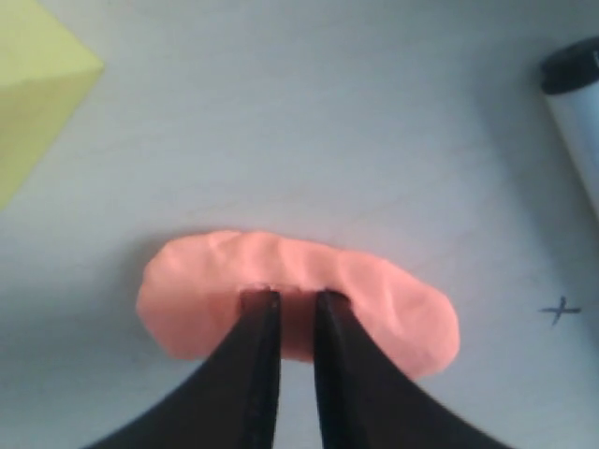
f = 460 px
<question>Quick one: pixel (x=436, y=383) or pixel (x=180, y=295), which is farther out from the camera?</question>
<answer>pixel (x=436, y=383)</answer>
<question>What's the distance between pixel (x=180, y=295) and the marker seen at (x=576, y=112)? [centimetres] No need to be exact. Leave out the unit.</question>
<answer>10</answer>
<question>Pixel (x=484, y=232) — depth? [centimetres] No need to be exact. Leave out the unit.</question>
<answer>12</answer>
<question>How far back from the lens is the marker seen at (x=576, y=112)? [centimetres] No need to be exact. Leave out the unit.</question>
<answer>10</answer>
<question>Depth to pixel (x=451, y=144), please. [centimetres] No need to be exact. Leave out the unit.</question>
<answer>12</answer>
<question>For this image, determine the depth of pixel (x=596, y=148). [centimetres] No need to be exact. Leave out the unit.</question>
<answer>10</answer>
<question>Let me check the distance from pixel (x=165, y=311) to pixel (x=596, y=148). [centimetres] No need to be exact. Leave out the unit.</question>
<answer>11</answer>
